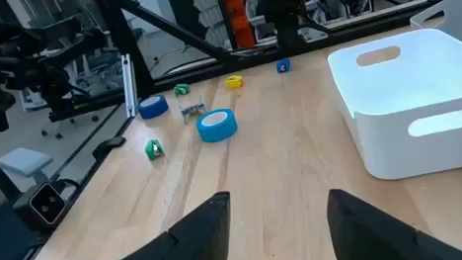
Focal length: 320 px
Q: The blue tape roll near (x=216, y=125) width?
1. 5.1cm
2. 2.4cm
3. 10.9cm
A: 1.
